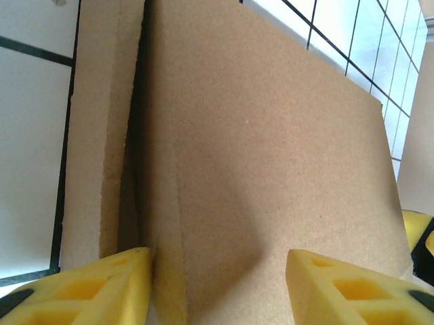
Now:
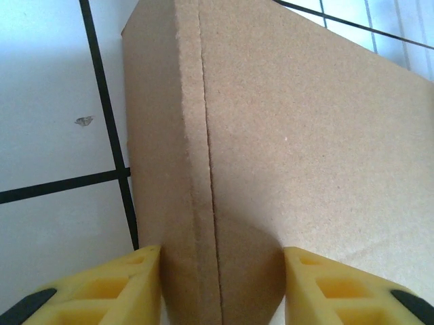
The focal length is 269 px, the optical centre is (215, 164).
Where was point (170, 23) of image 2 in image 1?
out of view
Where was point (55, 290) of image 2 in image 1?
on the gripper
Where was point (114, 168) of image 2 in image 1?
[71, 57]
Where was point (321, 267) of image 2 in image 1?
on the gripper
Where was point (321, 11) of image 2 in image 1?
[311, 20]
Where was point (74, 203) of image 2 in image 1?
[22, 67]
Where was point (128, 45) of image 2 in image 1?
out of view
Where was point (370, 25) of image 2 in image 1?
[349, 55]
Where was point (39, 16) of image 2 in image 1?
out of view
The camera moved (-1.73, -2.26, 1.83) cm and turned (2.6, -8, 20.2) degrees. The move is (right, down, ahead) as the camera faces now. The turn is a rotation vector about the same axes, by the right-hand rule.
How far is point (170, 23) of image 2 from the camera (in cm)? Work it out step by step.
In image 1: out of view, so can't triangulate
Depth ≈ 7.8 cm
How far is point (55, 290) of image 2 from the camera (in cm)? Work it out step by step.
In image 1: it moves with the camera, so can't triangulate
Depth ≈ 6.4 cm
